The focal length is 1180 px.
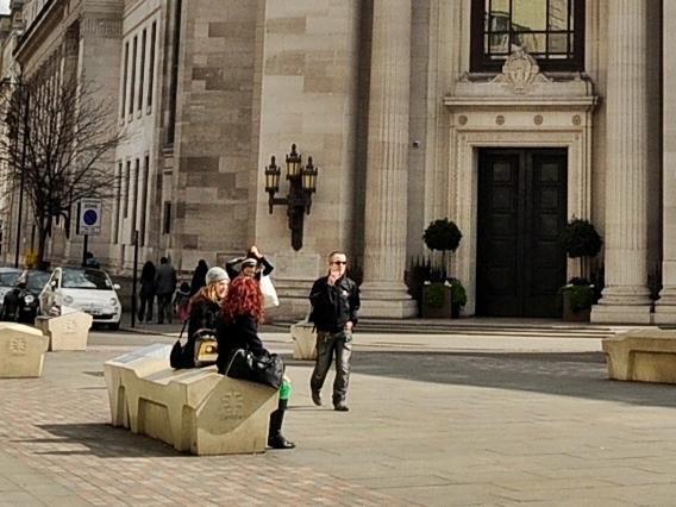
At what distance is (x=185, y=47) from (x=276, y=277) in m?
11.9

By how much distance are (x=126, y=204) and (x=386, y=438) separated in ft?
139

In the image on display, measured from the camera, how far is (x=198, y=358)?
11.3 m

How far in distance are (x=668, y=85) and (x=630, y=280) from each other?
4738 mm

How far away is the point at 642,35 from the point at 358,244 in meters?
8.78

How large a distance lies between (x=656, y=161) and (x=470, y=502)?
72.5 ft

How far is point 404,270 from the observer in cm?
3019

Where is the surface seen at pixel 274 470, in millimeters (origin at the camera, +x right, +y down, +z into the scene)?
(-529, 1805, 9832)

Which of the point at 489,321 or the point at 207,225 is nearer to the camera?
the point at 489,321

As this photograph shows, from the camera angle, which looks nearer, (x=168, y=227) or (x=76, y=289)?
(x=76, y=289)

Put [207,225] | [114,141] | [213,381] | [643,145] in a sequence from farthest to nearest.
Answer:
[114,141]
[207,225]
[643,145]
[213,381]

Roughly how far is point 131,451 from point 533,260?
21.4 metres

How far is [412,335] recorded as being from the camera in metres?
28.0

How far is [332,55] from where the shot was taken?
30.5 metres

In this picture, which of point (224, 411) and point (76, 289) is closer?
point (224, 411)

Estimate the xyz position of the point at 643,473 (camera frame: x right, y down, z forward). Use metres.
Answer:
(2.52, 1.81, 9.76)

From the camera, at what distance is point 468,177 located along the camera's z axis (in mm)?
30789

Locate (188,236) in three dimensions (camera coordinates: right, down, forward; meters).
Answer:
(-4.65, -0.54, 36.88)

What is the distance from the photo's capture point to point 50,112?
51.5 meters

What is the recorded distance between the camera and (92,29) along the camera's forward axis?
57.4 meters

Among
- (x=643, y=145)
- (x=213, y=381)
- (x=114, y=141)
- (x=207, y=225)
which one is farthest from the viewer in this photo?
(x=114, y=141)

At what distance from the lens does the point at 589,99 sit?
29.9 meters

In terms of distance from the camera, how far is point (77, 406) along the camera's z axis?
13944 mm
